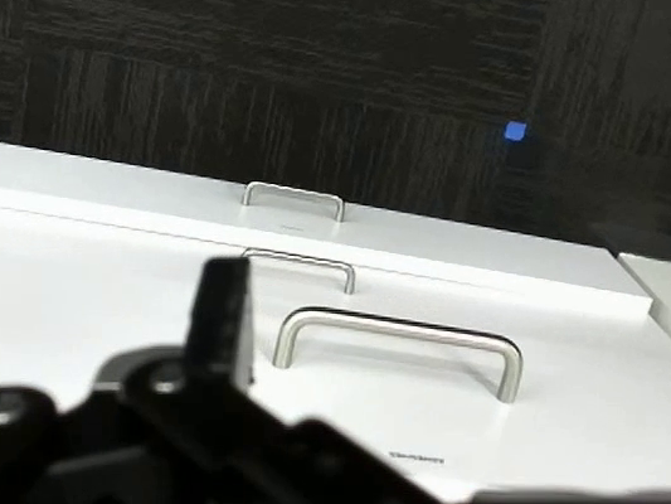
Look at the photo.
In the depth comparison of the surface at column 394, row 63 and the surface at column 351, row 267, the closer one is the surface at column 351, row 267.
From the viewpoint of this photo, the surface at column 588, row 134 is one hundred twenty-one centimetres away.
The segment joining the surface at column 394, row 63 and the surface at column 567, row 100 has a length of twenty-three centimetres.
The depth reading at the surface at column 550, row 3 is one hundred fourteen centimetres.
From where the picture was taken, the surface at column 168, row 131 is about one hundred seventeen centimetres away.
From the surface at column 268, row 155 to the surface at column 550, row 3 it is forty centimetres.
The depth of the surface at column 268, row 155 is one hundred nineteen centimetres.
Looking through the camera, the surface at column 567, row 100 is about one hundred nineteen centimetres away.
